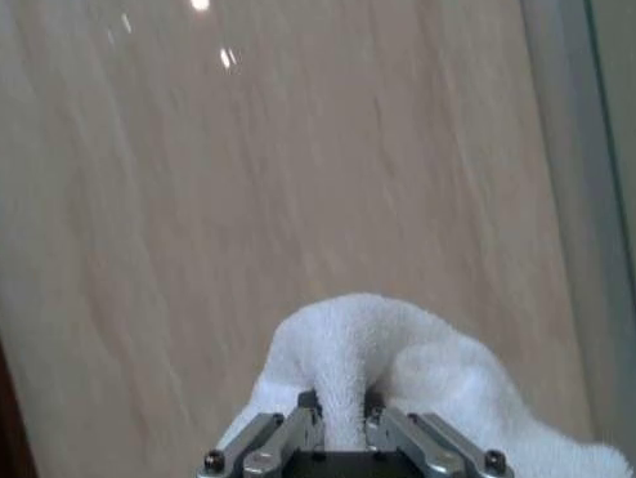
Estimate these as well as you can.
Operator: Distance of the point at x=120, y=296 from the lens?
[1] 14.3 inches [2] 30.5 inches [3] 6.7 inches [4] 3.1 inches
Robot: 1
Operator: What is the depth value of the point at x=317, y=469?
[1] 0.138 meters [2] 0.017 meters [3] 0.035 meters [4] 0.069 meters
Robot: 1
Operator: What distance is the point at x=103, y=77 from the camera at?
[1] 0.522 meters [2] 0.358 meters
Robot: 2
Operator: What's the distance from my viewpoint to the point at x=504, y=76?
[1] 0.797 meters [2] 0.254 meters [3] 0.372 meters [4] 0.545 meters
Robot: 3
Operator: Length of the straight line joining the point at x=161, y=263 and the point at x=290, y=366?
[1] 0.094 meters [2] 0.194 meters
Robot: 2
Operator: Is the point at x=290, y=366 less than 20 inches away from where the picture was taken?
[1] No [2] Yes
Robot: 2
